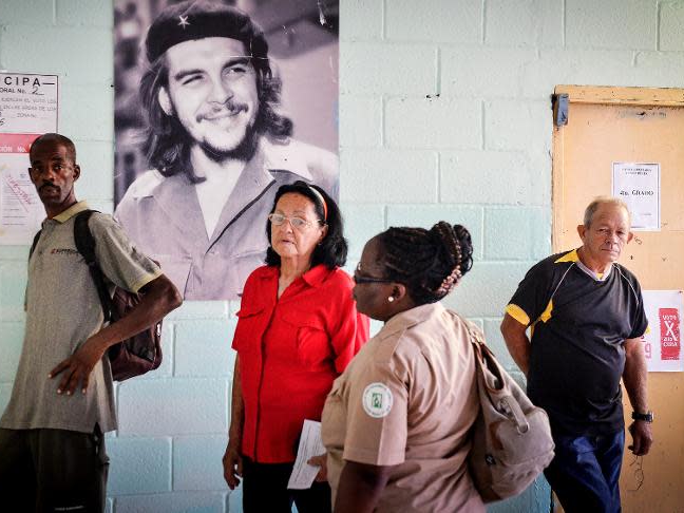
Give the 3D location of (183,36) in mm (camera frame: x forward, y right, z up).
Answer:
(2582, -606, 839)

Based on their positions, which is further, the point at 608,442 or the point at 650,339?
the point at 650,339

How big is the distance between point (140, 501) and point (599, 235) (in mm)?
1957

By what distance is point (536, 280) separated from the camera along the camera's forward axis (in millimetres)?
2456

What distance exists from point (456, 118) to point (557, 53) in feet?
1.72

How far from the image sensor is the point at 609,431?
93.5 inches

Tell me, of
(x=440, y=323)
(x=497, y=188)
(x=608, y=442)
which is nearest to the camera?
(x=440, y=323)

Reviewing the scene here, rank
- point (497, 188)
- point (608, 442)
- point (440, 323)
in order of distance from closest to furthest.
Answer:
point (440, 323)
point (608, 442)
point (497, 188)

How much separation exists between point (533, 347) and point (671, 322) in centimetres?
90

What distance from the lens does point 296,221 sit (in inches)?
76.7

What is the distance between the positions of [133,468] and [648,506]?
217 centimetres

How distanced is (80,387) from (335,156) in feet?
4.32

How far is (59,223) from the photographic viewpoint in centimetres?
196

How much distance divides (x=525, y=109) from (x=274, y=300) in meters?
1.50

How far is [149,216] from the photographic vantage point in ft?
8.41

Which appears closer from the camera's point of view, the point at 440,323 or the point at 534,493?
the point at 440,323

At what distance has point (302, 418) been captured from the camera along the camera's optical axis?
1.85 metres

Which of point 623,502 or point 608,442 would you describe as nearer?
point 608,442

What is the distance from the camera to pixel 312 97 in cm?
266

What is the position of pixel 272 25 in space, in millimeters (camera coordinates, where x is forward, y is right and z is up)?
(2646, -270, 898)

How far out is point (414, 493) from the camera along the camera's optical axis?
1.33 meters

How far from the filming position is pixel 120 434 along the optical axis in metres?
2.56

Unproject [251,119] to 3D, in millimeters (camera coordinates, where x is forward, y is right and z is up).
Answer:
(2626, -350, 529)
